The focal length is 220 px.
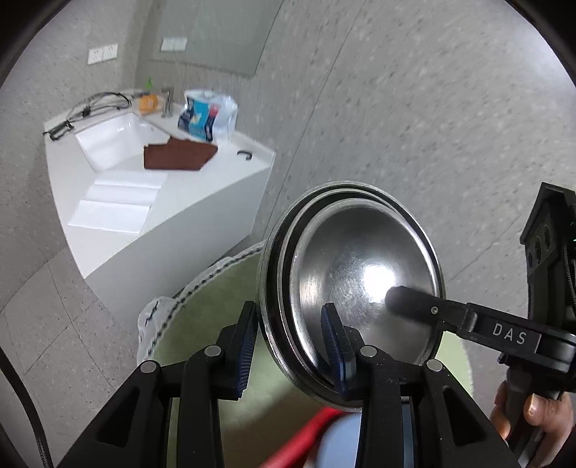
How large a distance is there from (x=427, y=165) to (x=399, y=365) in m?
0.489

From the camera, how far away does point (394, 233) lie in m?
0.169

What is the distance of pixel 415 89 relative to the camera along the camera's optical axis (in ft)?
1.051

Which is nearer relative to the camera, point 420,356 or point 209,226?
point 420,356

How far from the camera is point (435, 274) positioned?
173mm

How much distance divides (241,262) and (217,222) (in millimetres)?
351

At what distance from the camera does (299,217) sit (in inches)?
5.20

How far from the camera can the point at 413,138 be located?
1.278 feet

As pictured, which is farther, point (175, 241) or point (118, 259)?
point (175, 241)

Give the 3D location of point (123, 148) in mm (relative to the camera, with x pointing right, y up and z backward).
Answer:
(-594, 363, -579)

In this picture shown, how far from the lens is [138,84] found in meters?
0.720

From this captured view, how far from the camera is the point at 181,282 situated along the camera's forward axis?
0.677 m

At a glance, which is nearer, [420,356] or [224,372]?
[224,372]

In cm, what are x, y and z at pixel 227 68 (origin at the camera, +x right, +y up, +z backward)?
(-19.4, 58.3, -52.7)

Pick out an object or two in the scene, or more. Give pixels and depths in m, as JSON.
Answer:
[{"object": "brown cloth", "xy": [178, 155], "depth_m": 0.588}, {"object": "white sink counter", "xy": [162, 194], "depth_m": 0.492}, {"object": "round green table", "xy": [216, 288], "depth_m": 0.305}]

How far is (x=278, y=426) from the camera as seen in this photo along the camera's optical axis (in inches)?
8.47

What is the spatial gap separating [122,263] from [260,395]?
0.389 m

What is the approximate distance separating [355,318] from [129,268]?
1.607 feet
